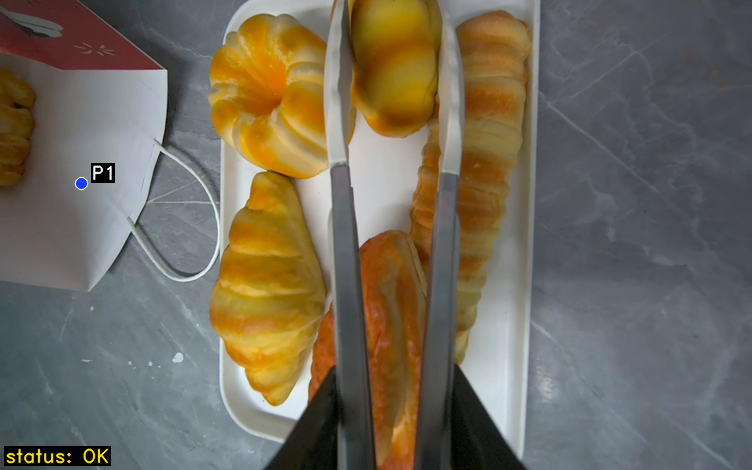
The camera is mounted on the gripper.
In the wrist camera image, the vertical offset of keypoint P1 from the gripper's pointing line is 0.5 cm up.
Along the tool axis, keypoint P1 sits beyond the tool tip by 19.7 cm.
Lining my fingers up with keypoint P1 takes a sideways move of 31.1 cm to the left.
